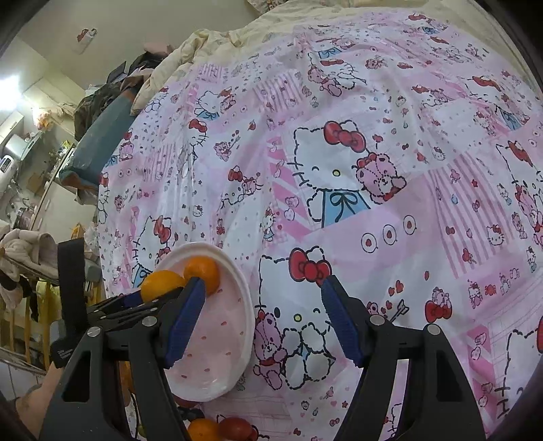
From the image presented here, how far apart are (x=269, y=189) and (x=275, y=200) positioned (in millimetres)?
20

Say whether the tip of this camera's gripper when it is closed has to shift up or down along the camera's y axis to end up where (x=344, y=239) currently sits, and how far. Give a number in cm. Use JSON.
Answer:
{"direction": "up", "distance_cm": 2.4}

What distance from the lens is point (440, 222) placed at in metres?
0.14

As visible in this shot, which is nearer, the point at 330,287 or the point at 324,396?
the point at 330,287

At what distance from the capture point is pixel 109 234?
16.45 inches

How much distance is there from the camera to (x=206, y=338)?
0.22m

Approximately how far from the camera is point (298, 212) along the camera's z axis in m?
0.22

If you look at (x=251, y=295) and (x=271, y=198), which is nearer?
(x=251, y=295)

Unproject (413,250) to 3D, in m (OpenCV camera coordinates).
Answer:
(0.128, 0.021, 0.144)

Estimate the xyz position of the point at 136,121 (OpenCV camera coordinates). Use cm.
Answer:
(-36.4, -30.1, 46.6)

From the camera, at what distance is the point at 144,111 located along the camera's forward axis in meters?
0.48

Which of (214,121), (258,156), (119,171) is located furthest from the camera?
(119,171)

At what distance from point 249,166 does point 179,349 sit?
0.26m

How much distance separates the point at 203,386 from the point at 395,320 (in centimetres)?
20.6

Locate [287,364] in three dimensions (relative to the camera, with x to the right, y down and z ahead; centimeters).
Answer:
(2.3, 12.9, 16.3)

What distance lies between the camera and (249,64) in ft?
1.46

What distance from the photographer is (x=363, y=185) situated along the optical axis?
192 mm

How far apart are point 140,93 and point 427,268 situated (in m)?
0.94

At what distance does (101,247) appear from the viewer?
41.2 centimetres

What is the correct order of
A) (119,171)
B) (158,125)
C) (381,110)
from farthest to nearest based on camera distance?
(158,125), (119,171), (381,110)

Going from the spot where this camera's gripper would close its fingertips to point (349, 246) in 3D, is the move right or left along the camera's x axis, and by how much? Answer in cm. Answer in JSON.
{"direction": "right", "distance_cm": 7.7}

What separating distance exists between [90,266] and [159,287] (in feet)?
6.19

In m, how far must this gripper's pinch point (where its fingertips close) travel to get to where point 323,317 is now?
0.08

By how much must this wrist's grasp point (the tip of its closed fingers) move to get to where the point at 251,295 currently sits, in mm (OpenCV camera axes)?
(-13, 34, 74)

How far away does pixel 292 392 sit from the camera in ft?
0.48

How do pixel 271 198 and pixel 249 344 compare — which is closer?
pixel 249 344

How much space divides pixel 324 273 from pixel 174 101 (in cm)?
60.3
